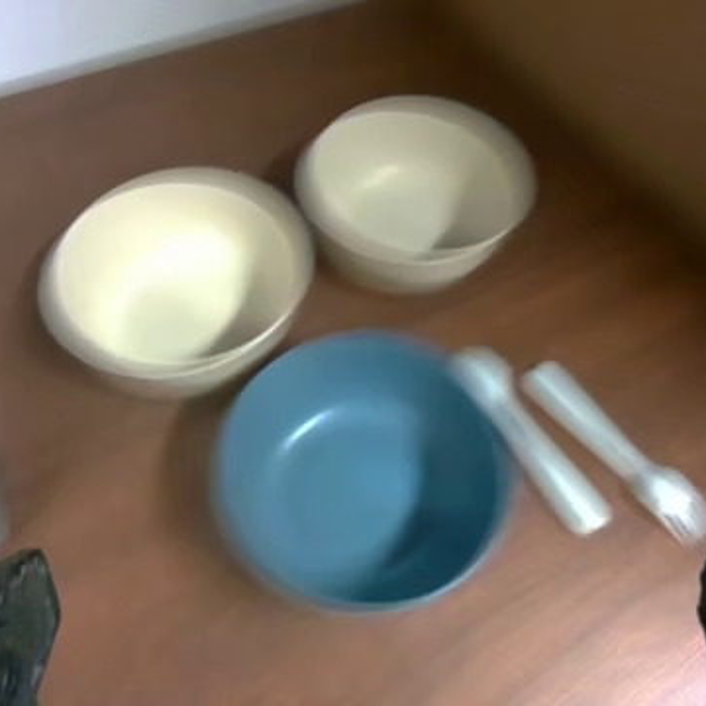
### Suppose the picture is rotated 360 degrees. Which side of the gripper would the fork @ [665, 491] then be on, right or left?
right

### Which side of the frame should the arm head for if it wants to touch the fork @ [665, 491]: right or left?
right

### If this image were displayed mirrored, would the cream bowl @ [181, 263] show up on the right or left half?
right

